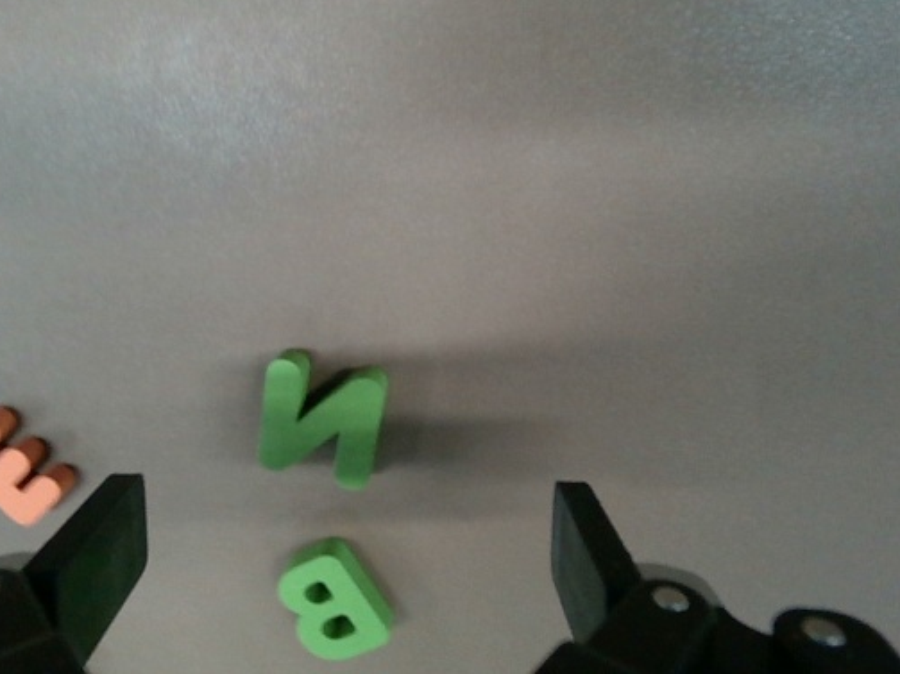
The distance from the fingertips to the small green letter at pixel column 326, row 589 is 0.045 meters.
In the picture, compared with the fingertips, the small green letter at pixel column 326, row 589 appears lower.
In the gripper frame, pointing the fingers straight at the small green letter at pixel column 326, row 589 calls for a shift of 0.009 meters to the left and 0.035 meters down.
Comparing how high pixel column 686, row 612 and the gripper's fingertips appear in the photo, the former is lower.
